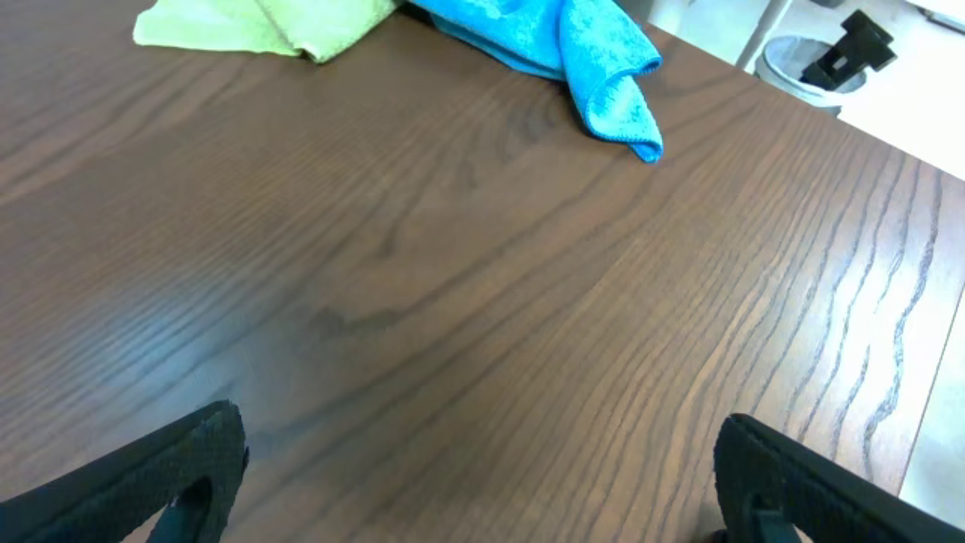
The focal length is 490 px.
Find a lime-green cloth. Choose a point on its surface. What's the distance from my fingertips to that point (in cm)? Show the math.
Where the fingertips would meet: pixel (477, 449), depth: about 9.5 cm
Lime-green cloth: pixel (287, 27), depth: about 35.7 cm
Forward = object depth - fingertip depth = 35.7 - 9.5 = 26.2 cm
Right of the fingertips: about -14.0 cm
Down from the fingertips: about -21.2 cm
Total distance = sqrt(forward^2 + right^2 + down^2) = sqrt(26.2^2 + (-14.0)^2 + (-21.2)^2) = 36.5 cm
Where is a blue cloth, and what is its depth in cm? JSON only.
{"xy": [575, 42], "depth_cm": 34.4}
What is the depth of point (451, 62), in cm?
38.5
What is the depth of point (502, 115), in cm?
35.6
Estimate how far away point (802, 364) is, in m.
0.263
